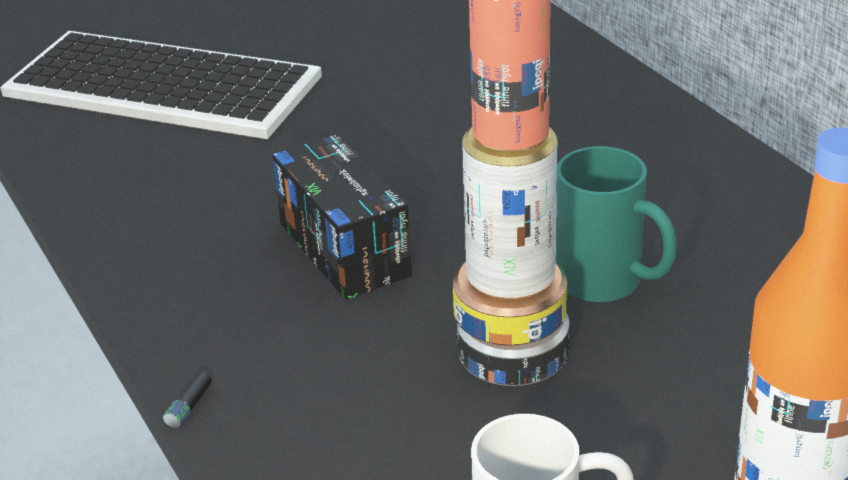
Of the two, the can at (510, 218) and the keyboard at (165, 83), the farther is the keyboard.
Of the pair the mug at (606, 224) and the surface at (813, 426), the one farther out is the mug at (606, 224).
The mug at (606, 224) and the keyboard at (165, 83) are 21.5 inches apart.
